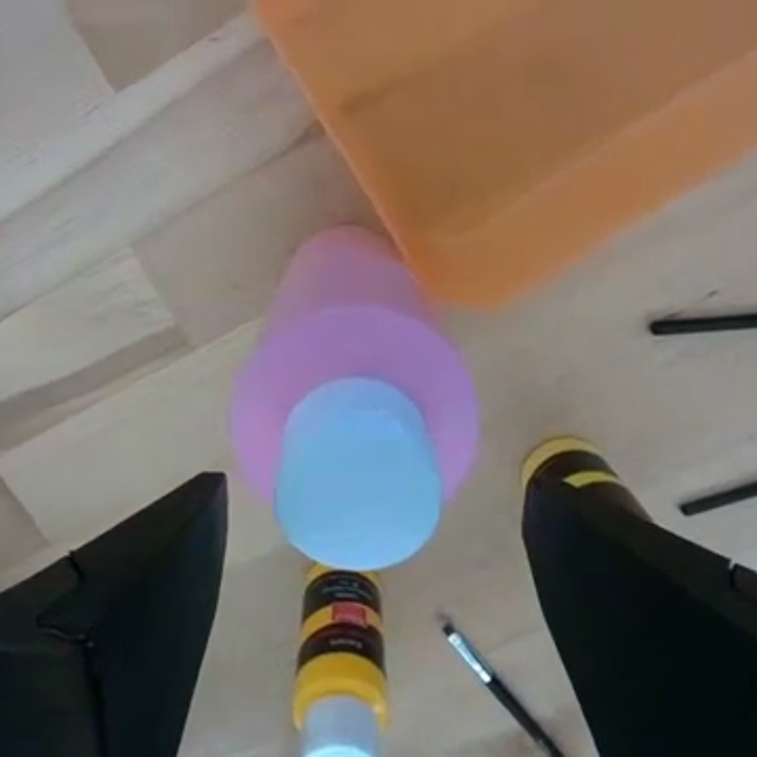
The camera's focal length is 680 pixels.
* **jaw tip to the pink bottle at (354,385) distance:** 20 mm
